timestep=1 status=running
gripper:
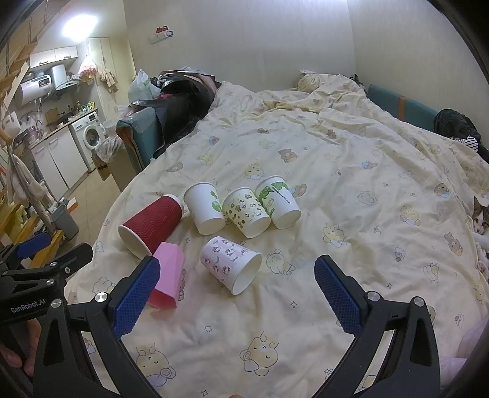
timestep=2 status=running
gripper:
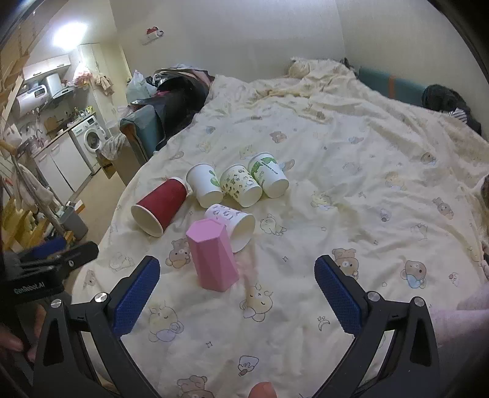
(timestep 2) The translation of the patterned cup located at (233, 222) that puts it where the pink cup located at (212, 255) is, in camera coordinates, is 2.6 centimeters left, 3.8 centimeters down and 5.7 centimeters back.
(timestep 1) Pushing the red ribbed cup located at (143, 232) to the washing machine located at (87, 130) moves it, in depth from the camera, farther
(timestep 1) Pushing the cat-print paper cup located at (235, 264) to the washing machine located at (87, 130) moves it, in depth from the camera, farther
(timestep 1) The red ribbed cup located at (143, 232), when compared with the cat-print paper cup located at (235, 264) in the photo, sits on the left.
